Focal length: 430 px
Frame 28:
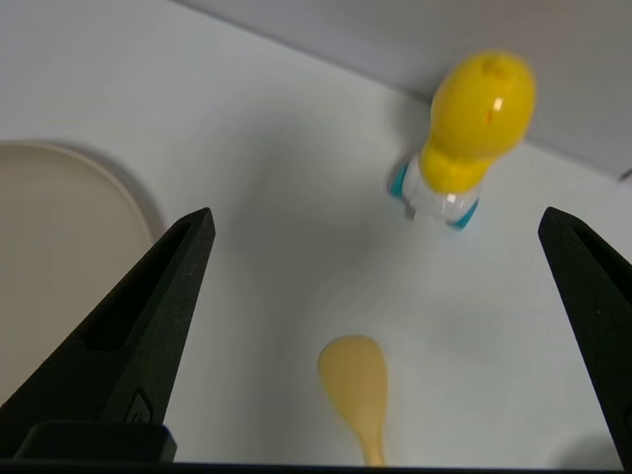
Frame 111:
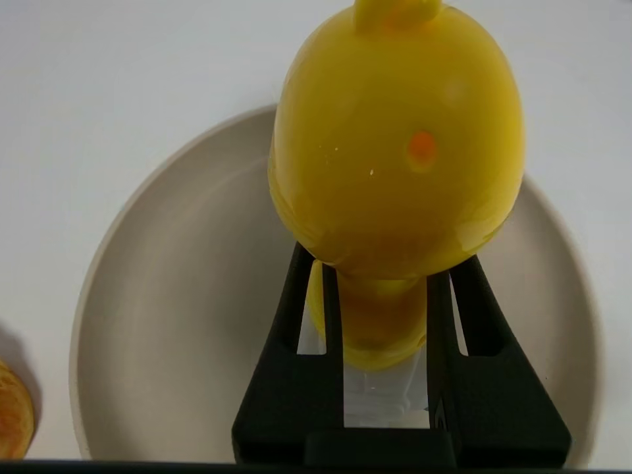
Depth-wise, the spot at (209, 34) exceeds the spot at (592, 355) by 11 centimeters.
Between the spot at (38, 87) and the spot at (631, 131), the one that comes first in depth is the spot at (631, 131).
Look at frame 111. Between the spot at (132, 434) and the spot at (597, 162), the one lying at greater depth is the spot at (597, 162).
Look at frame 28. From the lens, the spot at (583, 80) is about 25 centimeters away.
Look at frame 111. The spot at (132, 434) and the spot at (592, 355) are 20 centimeters apart.
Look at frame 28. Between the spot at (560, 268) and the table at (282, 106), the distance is 28 centimeters.
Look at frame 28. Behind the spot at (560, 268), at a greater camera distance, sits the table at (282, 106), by 23 centimeters.
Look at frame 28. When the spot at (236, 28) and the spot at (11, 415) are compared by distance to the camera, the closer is the spot at (11, 415).
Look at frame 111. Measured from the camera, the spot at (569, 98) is 25 centimeters away.
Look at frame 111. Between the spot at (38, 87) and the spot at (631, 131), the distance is 36 centimeters.
